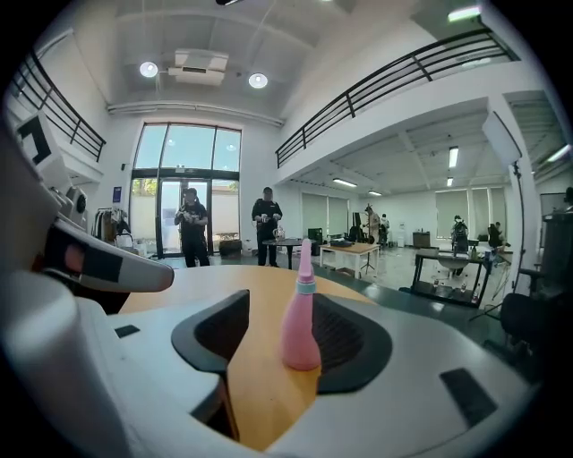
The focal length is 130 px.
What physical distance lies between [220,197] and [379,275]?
2.627 m

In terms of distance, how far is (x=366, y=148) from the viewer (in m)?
1.246

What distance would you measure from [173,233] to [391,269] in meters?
3.363

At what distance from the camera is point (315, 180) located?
2.511 m

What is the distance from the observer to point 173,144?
5.033ft

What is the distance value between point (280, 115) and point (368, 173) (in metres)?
1.868

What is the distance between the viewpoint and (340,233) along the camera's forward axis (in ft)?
11.092

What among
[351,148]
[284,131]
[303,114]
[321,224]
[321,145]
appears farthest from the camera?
[321,224]

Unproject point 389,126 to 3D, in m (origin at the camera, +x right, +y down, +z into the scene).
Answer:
(0.781, -0.808, 0.730)

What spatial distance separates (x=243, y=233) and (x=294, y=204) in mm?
1090

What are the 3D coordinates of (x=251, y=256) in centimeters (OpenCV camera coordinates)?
(-57.6, 38.4, 207.9)

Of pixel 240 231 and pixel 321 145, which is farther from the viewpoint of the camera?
pixel 240 231

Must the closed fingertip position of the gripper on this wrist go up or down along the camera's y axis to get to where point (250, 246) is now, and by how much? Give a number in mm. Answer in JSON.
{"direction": "down", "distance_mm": 183}

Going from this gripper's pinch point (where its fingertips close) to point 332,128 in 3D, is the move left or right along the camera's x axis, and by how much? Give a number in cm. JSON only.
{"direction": "right", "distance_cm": 50.6}

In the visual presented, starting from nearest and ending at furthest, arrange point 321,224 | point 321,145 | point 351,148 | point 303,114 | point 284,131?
point 351,148 < point 321,145 < point 303,114 < point 284,131 < point 321,224

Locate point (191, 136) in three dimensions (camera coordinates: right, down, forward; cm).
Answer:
(-156.8, -155.9, 165.4)

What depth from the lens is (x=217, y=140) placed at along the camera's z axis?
6.108 feet

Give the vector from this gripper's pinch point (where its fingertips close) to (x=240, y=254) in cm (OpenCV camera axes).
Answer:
(-73.4, 30.1, 193.9)

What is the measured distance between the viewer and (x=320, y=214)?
3018mm

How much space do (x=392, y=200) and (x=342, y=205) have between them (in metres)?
1.256

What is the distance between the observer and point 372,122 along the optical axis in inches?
32.63

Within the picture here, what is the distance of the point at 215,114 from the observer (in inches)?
65.60

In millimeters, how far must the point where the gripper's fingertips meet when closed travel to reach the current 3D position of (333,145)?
1528

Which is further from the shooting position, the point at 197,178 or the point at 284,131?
the point at 284,131

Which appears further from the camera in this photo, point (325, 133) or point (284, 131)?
point (284, 131)

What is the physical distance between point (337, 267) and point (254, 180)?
6.183 feet

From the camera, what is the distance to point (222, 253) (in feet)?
6.331
